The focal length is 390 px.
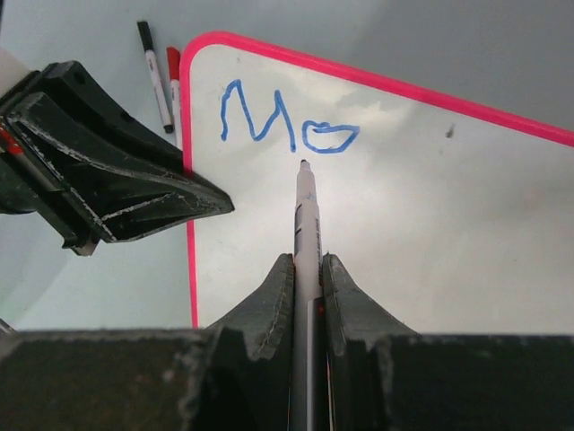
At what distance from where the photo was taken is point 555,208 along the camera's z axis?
192mm

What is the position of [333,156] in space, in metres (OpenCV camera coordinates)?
(0.026, -0.033, 0.217)

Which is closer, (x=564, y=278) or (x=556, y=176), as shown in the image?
(x=556, y=176)

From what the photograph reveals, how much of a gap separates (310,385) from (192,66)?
0.179 meters

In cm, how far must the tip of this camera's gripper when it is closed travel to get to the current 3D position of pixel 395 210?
9.7

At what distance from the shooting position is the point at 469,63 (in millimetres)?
415

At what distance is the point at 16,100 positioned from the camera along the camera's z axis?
0.706 ft

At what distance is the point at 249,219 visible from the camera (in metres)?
0.267

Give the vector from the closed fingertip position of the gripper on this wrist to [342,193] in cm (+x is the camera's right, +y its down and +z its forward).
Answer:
(2.4, -3.1, 8.1)

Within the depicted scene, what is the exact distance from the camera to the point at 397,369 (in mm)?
35

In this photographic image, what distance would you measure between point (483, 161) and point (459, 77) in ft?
0.892

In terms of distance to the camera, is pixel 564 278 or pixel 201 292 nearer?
pixel 564 278

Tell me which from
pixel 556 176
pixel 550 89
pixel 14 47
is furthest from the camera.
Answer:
pixel 14 47

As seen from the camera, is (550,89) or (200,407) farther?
(550,89)

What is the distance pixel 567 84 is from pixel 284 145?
1.208 ft

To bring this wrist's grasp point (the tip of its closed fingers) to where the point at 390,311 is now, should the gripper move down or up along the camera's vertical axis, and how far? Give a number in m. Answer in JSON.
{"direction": "down", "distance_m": 0.053}

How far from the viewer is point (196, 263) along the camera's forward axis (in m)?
0.314

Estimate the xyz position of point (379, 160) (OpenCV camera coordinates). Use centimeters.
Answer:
(5.1, -3.0, 20.9)

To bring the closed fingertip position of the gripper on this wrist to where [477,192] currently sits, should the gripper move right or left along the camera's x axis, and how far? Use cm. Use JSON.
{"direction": "right", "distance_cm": 9.4}

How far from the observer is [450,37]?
0.421m

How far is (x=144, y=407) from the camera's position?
3.1 centimetres

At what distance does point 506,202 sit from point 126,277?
0.378m

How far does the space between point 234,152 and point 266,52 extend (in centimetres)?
6.4

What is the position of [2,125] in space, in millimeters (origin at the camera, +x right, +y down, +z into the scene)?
(-147, -47, 208)

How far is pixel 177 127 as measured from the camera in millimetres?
440

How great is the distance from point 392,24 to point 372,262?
0.311m

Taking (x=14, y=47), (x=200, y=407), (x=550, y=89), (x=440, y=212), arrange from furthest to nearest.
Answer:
(x=14, y=47) → (x=550, y=89) → (x=440, y=212) → (x=200, y=407)
